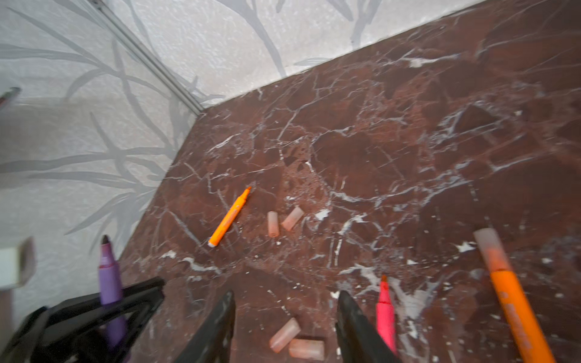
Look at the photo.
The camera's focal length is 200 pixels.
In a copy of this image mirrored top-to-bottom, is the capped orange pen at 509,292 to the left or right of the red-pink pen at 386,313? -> right
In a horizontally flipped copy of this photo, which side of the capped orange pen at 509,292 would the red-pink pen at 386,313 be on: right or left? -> right
